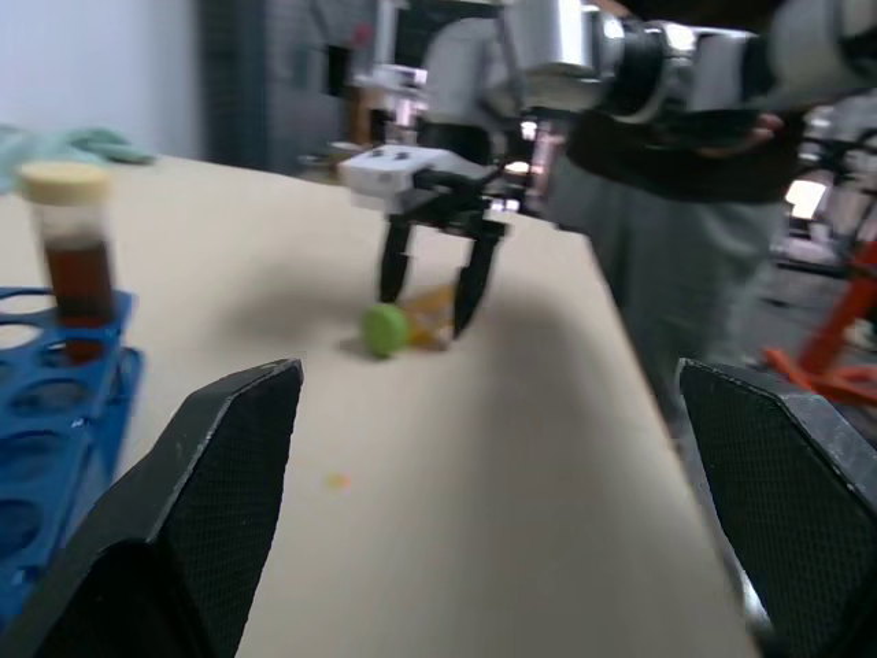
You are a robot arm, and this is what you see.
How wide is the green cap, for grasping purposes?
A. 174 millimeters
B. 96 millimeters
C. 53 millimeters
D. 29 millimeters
D
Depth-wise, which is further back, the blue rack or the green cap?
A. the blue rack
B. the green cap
B
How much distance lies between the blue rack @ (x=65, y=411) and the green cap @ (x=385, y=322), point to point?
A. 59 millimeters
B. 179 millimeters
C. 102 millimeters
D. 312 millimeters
B
